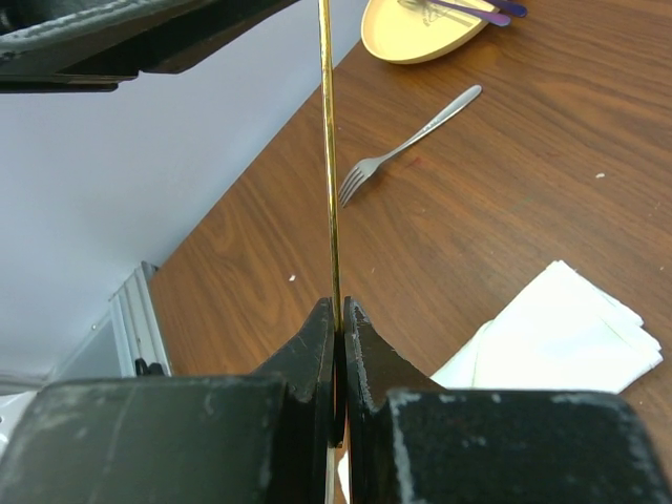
### How far do you reckon the surface at x=642, y=264 is from the surface at x=239, y=162?
1: 256 mm
2: 536 mm
3: 2345 mm
4: 1121 mm
2

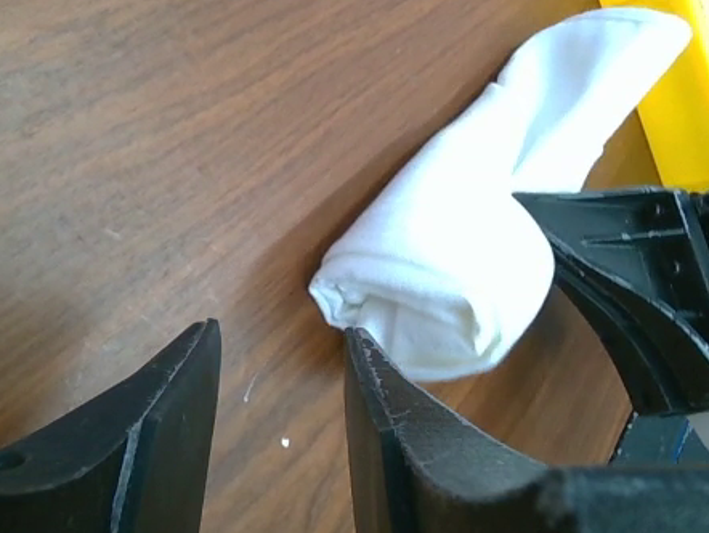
### How far do you reckon the surface at x=8, y=179 is from the surface at x=578, y=199?
1: 166 mm
2: 240 mm
2

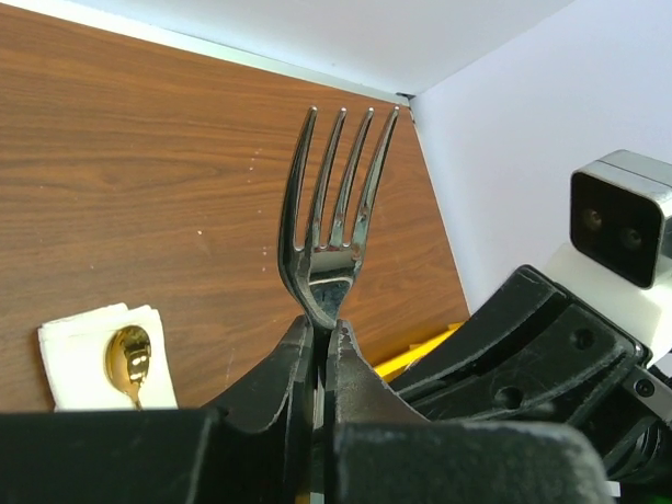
### How far do you reckon the surface at x=143, y=162 is from the surface at x=270, y=95?
1: 223 mm
2: 336 mm
1

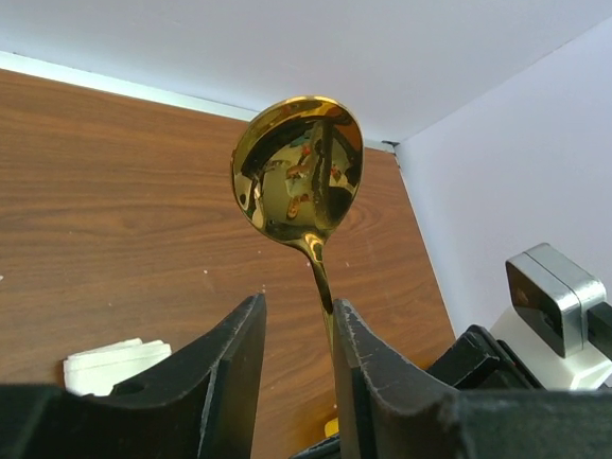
### How far do you reckon the surface at x=501, y=366 is from the surface at x=479, y=123?
1: 736 mm
2: 1327 mm
1

